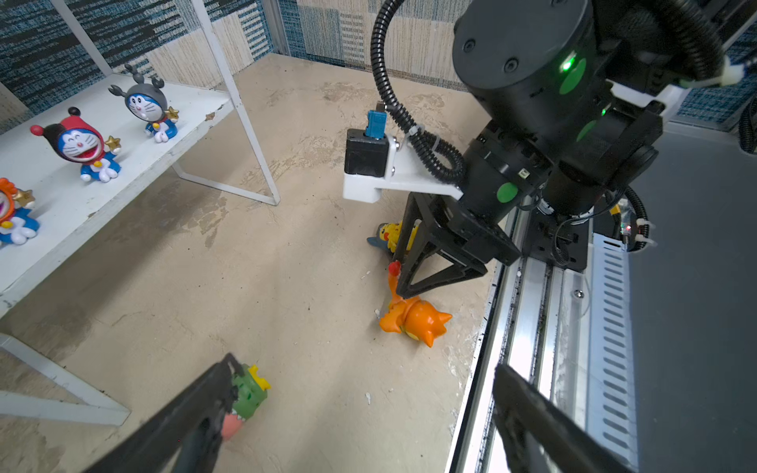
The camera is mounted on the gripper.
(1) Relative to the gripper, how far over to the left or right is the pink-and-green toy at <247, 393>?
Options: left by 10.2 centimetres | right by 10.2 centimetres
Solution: left by 10.2 centimetres
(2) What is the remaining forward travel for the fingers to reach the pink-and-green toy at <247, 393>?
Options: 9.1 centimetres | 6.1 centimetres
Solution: 9.1 centimetres
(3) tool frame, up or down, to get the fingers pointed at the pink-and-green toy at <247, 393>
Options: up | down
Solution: down
